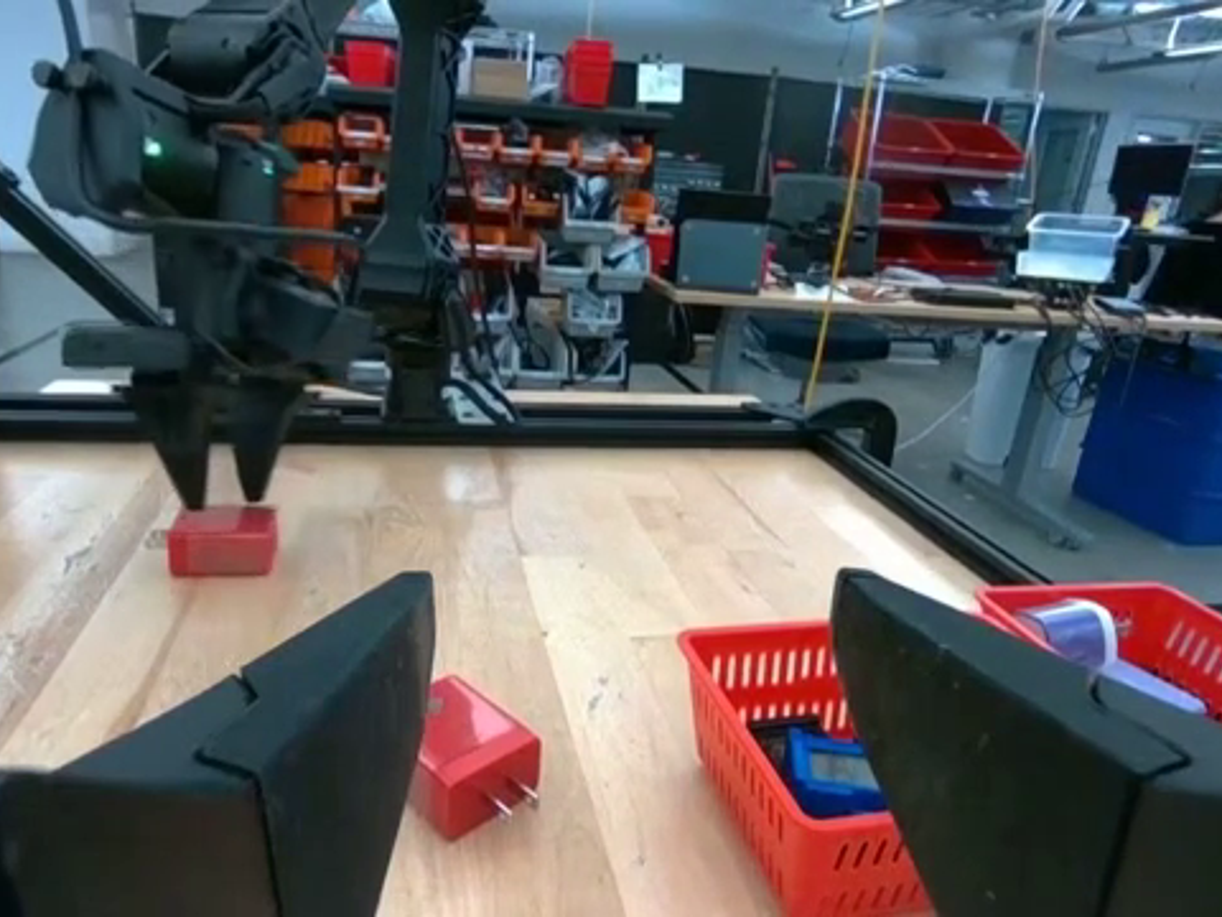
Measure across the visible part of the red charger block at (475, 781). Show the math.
True size: about 5.0 cm
Edge pixels: (465, 835), (490, 705)
Size in pixels = sqrt((490 - 465)^2 + (835 - 705)^2) = 132 px
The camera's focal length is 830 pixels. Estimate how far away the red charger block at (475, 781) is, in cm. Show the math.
Distance = focal length * true size / size in pixels = 830 * 5.0 / 132 = 31.4 cm
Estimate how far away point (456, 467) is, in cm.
67.5
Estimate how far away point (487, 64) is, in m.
2.22
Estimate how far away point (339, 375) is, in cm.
53.0
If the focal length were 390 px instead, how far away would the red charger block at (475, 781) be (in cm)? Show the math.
Distance = focal length * true size / size in pixels = 390 * 5.0 / 132 = 14.8 cm
